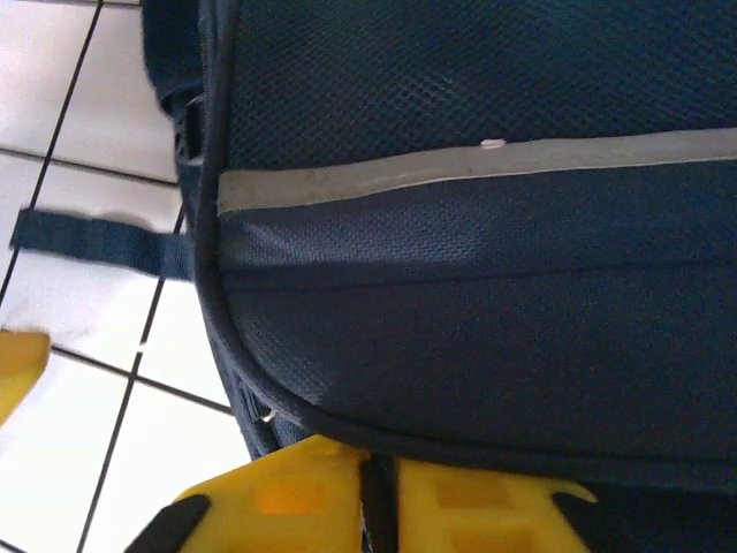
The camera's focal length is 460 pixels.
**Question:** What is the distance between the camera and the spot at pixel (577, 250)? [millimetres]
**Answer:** 76 millimetres

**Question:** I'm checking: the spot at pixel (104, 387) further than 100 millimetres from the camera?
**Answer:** Yes

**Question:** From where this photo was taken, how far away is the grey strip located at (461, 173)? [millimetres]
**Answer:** 84 millimetres

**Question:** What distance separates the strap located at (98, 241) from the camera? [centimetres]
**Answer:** 24.4 centimetres

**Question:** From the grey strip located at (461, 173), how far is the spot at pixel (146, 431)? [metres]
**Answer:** 0.207 metres

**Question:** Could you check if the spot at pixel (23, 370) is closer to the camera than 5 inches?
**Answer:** Yes

